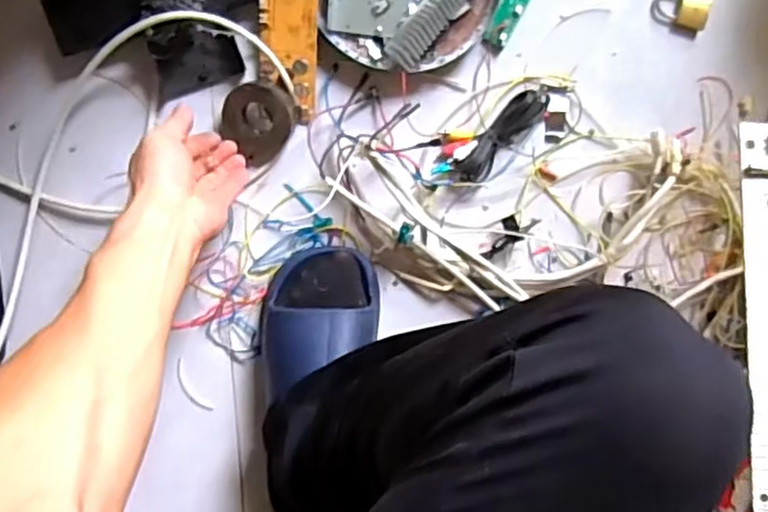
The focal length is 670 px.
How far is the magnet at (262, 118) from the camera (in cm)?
65.7
